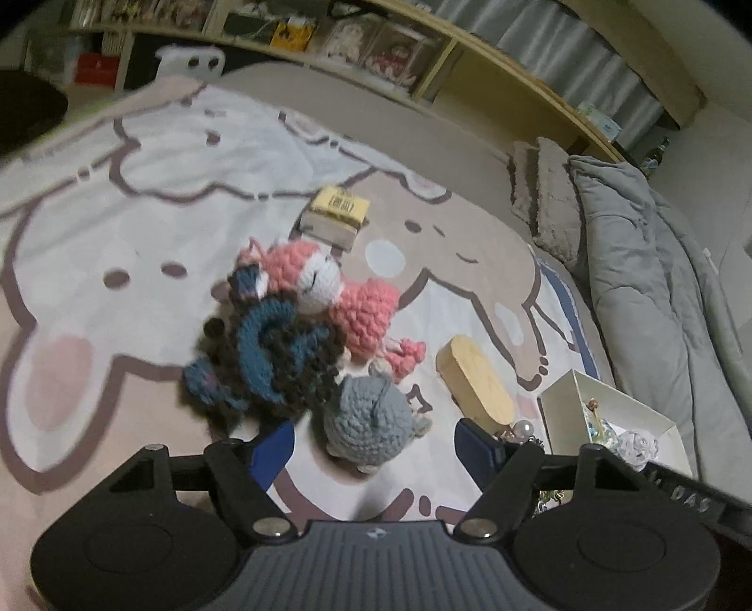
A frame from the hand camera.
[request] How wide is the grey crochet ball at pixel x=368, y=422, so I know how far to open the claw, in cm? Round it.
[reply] Probably around 5 cm.
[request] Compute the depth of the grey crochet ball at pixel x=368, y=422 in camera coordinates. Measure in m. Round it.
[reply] Roughly 0.18 m from the viewpoint.
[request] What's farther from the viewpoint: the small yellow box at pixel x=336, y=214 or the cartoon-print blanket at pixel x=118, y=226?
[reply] The small yellow box is farther.
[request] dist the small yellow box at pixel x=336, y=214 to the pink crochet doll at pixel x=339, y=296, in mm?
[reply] Roughly 110 mm in a straight line.
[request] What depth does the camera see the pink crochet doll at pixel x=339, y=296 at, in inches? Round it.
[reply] I'd say 10 in.
